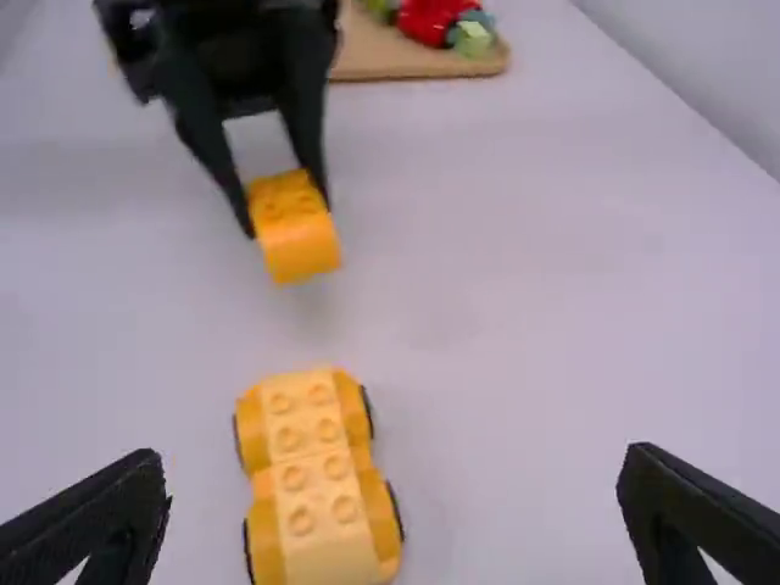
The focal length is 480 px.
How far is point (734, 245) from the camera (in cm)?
34.3
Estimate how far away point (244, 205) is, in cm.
21.1
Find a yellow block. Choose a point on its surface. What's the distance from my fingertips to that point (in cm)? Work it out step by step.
Where the fingertips would meet: at (394, 473), depth ≈ 9.5 cm
Yellow block: at (290, 218), depth ≈ 20.5 cm
Ahead = object depth − fingertip depth = 20.5 − 9.5 = 11.0 cm
Right of the fingertips ≈ -4.4 cm
Down from the fingertips ≈ -6.9 cm
Total distance = √(ahead² + right² + down²) = √(11.0² + (-4.4)² + (-6.9)²) = 13.7 cm
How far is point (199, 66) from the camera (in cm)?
19.4
